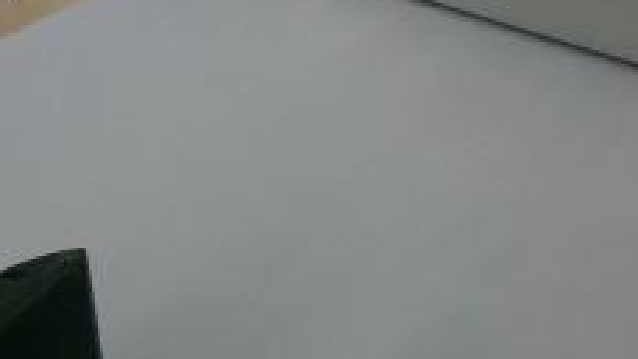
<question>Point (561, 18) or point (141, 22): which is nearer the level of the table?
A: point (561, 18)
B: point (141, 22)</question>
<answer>B</answer>
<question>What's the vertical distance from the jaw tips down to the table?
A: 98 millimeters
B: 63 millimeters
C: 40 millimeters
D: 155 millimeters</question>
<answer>A</answer>
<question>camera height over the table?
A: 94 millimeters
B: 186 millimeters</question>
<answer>B</answer>
